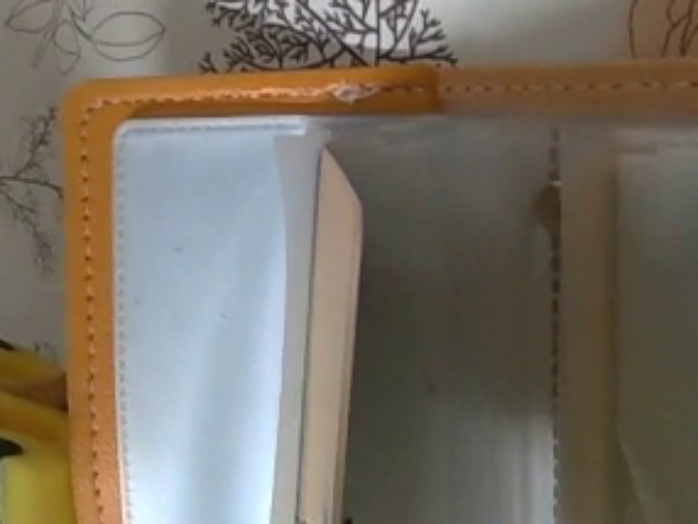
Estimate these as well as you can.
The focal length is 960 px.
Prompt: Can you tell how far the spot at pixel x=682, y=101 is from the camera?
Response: It's 89 mm away.

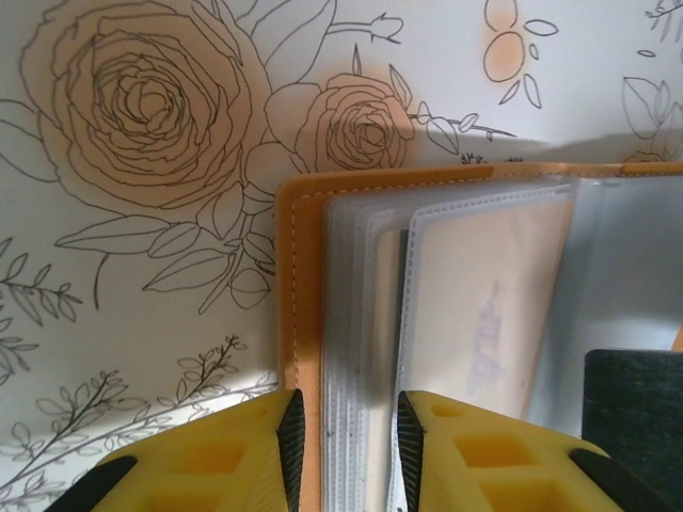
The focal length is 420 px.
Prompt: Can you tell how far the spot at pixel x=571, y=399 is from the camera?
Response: It's 136 mm away.

